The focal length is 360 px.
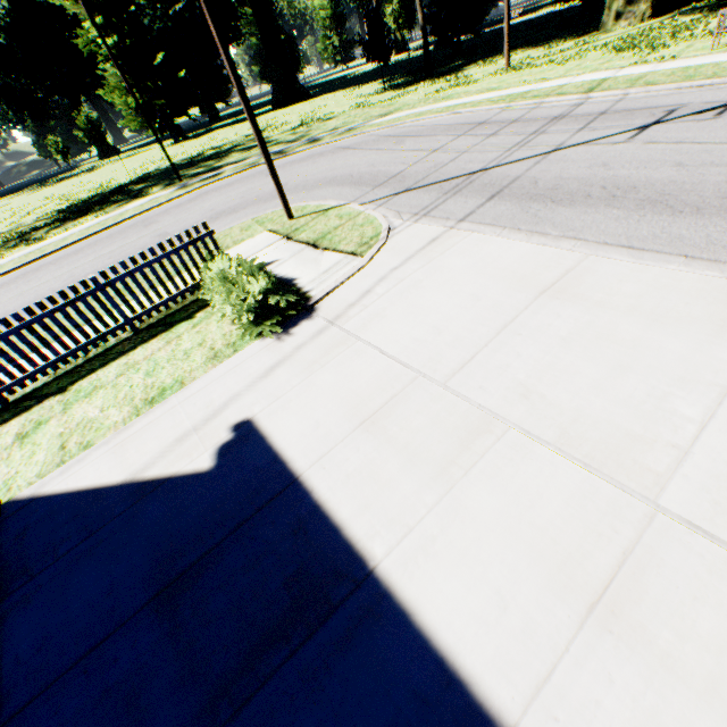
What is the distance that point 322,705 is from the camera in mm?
2438

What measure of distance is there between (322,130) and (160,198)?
984 cm

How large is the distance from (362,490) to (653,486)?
2.41 metres

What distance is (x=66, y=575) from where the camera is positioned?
12.1 feet

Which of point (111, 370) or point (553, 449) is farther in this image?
point (111, 370)

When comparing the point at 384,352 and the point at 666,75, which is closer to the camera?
the point at 384,352

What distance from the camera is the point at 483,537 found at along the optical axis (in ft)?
9.65

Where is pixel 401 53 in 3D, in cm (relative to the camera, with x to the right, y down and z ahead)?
(658, -5349, 6281)

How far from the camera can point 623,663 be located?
222 centimetres

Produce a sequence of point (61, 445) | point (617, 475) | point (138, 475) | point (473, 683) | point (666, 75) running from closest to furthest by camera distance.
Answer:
point (473, 683), point (617, 475), point (138, 475), point (61, 445), point (666, 75)

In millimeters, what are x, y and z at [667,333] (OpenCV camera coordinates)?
(3243, -321, 3879)

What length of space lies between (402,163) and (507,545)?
471 inches

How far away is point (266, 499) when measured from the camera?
375 cm

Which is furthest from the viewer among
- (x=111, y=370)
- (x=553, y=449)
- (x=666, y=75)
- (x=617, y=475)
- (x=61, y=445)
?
(x=666, y=75)

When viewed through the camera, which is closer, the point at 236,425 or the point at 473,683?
the point at 473,683

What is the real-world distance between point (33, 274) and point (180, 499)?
15108 mm

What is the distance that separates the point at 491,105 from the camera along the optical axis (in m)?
14.3

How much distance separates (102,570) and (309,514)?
7.14 feet

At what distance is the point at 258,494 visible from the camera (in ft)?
12.5

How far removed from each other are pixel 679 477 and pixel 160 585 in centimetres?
455

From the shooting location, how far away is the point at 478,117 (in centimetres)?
1377

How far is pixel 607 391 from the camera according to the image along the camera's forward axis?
11.8 feet

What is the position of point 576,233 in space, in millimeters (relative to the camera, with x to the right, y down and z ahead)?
(3458, -2112, 5902)
